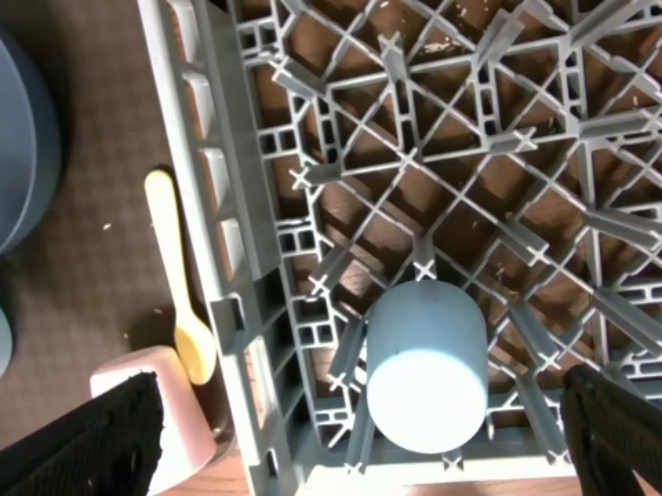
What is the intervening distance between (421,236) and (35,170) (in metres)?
0.250

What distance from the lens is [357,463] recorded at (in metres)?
0.246

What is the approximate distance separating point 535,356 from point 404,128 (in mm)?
155

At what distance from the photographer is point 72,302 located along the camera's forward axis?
1.192 feet

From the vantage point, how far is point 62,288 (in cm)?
36.3

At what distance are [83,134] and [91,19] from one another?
79 millimetres

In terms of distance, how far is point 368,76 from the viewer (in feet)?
0.901

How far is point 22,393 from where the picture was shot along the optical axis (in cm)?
39.1

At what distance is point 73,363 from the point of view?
37.5 cm

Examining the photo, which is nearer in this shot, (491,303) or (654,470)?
(654,470)

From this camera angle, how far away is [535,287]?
0.279 metres

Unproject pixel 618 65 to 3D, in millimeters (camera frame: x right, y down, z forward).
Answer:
(164, -104, 245)

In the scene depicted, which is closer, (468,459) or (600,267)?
(600,267)

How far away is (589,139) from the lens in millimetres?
250

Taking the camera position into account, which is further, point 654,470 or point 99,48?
point 99,48

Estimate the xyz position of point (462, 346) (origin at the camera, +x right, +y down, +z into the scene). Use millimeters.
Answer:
(65, 49, 217)

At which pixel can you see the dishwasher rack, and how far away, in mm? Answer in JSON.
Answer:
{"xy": [633, 164], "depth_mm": 255}

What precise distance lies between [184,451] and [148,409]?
253mm
